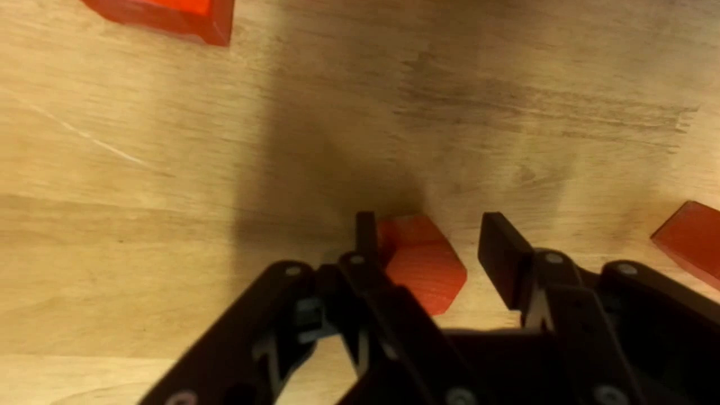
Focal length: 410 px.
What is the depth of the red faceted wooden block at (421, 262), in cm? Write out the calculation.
Physical size ~ 4.4 cm
Endpoints: (384, 218), (453, 300)
Size in the image = sqrt((453 - 384)**2 + (300 - 218)**2) = 107 px
Depth = focal length * physical size / size in the image = 410 * 4.4 / 107 = 16.9 cm
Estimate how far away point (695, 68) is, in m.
0.176
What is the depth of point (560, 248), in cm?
20.2
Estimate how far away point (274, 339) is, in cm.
9.5
